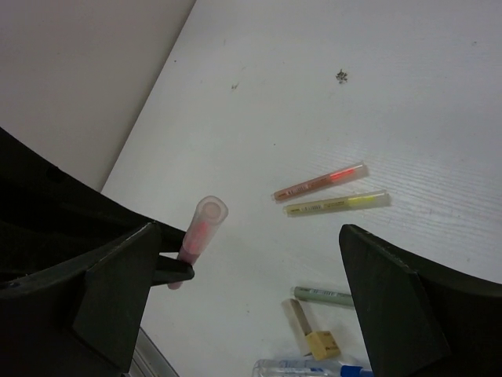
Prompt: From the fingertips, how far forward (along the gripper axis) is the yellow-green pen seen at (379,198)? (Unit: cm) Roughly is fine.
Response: 12 cm.

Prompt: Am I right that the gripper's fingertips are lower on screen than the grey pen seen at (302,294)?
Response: No.

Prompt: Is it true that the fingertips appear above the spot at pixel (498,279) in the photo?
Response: Yes.

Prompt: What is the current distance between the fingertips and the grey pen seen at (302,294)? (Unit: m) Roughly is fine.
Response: 0.21 m.

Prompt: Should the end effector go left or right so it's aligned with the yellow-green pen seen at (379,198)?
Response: Right.

